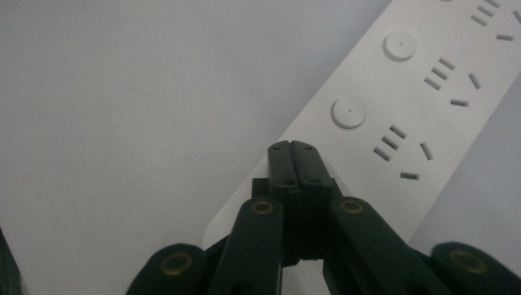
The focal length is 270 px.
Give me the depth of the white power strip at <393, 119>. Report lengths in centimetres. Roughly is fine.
12
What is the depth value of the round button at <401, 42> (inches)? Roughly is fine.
5
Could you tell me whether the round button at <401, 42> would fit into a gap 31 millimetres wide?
Yes.
